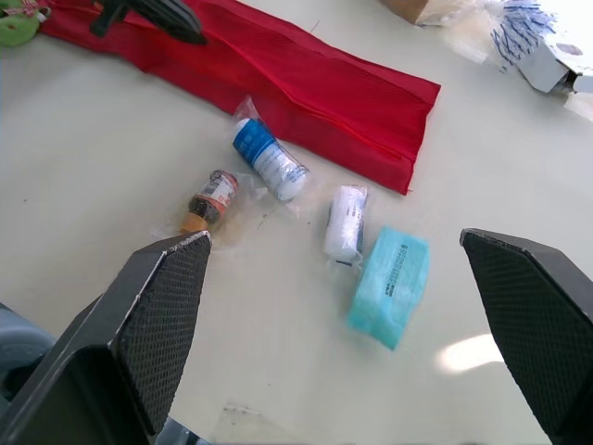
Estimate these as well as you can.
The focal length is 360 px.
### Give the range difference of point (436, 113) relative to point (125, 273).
36.2 cm

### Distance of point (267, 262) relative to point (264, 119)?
15.5 cm

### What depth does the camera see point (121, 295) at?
6.5 cm

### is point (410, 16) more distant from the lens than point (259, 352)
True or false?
True

